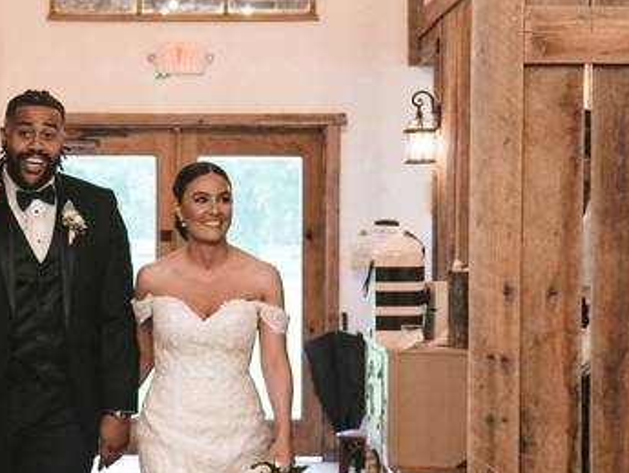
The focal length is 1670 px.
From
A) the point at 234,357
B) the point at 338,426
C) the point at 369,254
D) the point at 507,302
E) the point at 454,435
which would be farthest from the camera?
the point at 369,254

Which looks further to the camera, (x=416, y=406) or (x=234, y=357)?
(x=416, y=406)

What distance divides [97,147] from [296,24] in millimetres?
1635

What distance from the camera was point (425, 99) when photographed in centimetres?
1134

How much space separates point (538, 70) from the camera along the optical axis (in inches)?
167

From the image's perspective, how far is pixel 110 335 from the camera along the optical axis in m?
4.80

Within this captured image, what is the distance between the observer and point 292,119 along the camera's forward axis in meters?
11.7

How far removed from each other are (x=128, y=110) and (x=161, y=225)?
839 mm

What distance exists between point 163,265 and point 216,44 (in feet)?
21.9

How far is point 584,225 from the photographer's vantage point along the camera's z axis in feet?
13.9

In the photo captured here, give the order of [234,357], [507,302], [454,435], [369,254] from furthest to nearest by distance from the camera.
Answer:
[369,254] > [454,435] > [234,357] > [507,302]

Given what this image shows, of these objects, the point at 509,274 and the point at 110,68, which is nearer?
the point at 509,274

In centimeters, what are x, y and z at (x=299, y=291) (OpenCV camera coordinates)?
(-10, 38, 1174)

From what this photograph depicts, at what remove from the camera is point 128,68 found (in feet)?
38.2

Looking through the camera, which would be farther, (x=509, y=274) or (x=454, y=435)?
(x=454, y=435)

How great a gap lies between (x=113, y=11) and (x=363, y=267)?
8.22ft

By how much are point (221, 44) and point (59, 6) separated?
3.85ft

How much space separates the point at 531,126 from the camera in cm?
424

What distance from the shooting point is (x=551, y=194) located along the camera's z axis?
4243 millimetres

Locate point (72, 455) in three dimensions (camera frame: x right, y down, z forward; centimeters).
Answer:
(-69, 62, 470)

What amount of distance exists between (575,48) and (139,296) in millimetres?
1616

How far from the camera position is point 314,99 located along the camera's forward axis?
11.7m

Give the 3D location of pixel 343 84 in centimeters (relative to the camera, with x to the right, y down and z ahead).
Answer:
(20, -106, 1174)
